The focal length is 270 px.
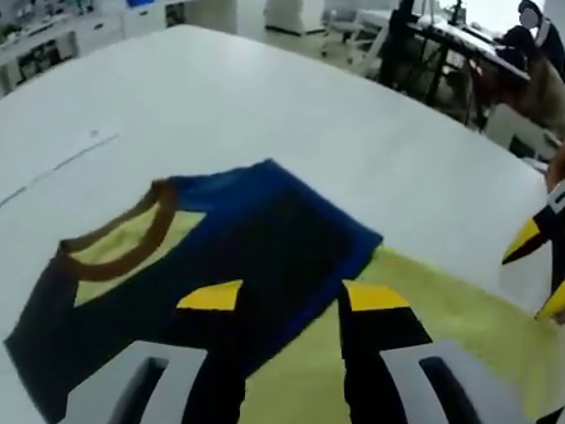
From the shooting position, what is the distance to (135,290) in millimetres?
182

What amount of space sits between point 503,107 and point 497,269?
1388 millimetres

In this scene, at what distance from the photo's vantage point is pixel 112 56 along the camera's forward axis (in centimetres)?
54.6

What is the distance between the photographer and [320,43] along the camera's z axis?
10.220 ft

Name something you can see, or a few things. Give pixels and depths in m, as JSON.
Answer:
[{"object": "white tabletop", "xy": [255, 100], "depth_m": 0.387}, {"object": "garment", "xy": [255, 291], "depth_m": 0.192}]

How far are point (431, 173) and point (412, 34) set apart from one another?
1.415 feet

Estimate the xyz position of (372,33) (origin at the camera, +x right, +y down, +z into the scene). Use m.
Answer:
(0.777, -1.504, 1.838)

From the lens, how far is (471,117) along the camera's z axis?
1.36 meters

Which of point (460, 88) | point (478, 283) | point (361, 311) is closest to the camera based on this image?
point (361, 311)

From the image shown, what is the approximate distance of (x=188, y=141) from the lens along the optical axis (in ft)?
1.02

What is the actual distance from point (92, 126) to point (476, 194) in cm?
55.7

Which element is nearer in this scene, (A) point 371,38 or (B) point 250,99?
(B) point 250,99

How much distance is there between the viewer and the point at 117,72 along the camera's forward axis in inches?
18.15

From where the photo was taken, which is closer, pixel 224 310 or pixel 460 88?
pixel 224 310

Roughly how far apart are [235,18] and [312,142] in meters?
2.66

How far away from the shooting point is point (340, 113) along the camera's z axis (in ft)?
1.24

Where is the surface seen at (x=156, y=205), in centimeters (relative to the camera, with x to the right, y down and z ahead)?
(-11.9, -0.3, 23.6)

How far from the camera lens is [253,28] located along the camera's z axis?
8.012 ft
